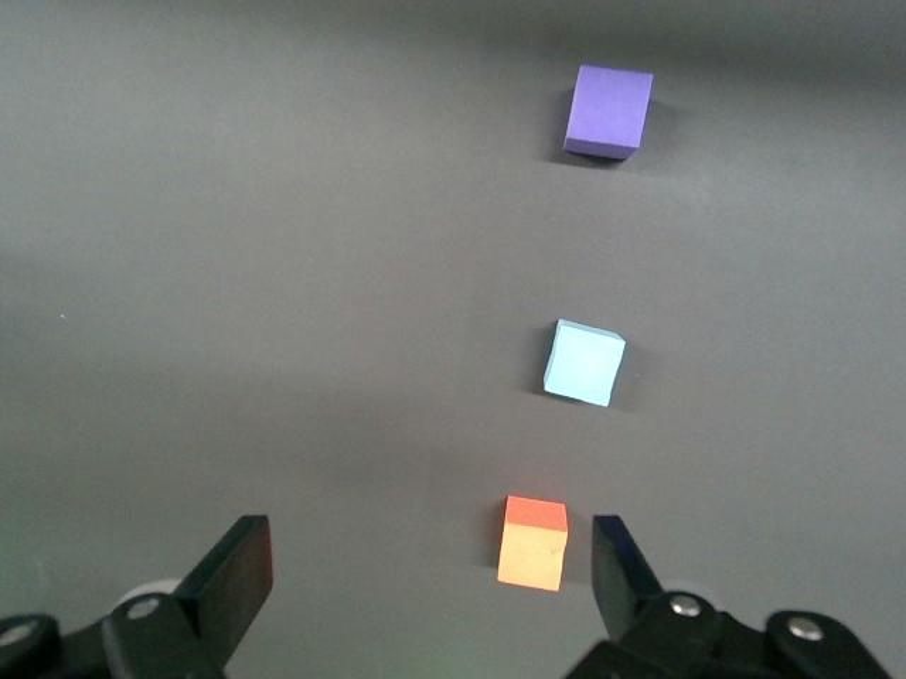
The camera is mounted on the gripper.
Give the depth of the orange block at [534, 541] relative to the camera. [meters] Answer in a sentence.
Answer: From the lens, the orange block at [534, 541] is about 0.521 meters away.
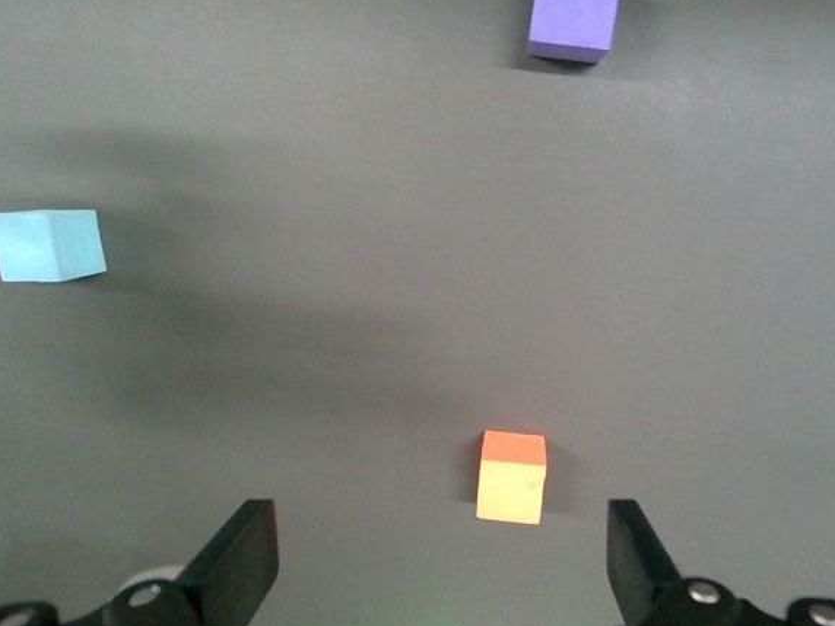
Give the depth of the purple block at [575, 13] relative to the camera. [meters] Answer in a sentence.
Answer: From the lens, the purple block at [575, 13] is about 0.417 meters away.
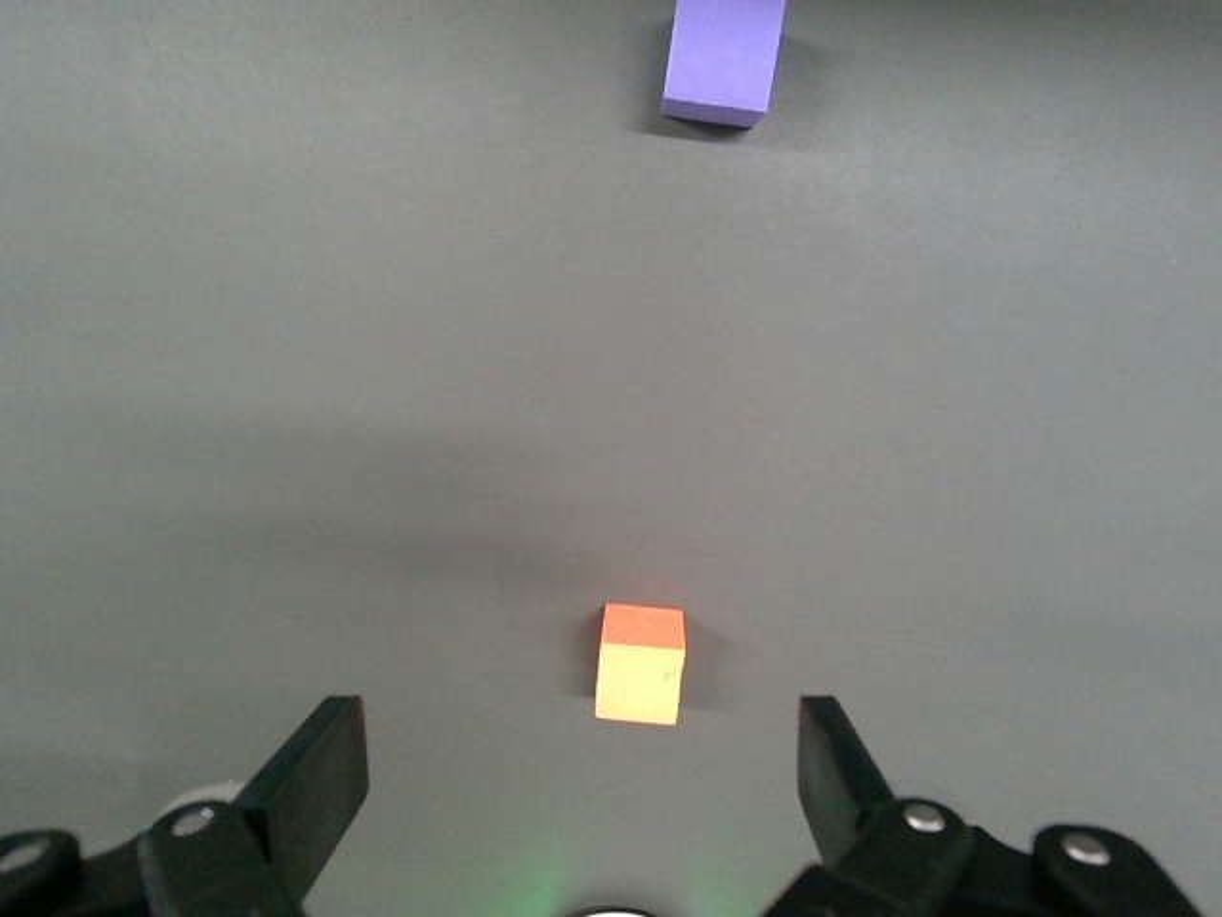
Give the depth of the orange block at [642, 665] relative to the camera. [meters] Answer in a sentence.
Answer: From the lens, the orange block at [642, 665] is about 0.527 meters away.
